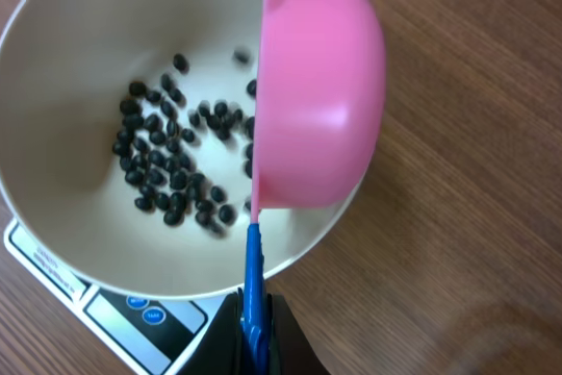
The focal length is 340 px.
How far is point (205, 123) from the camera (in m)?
0.21
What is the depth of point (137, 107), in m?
0.21
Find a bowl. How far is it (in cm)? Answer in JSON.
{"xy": [79, 46], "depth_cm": 17.4}
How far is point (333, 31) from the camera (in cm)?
9.0
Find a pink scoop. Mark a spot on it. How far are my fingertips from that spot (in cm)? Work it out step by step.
Where the fingertips would meet: at (254, 310), depth ≈ 9.5 cm
Pink scoop: at (320, 76), depth ≈ 9.0 cm
Forward = object depth − fingertip depth = 9.0 − 9.5 = -0.5 cm
Right of the fingertips ≈ 1.7 cm
Down from the fingertips ≈ -6.4 cm
Total distance = √(forward² + right² + down²) = √((-0.5)² + 1.7² + (-6.4)²) = 6.6 cm
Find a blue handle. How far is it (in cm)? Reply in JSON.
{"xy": [255, 317], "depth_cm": 7.4}
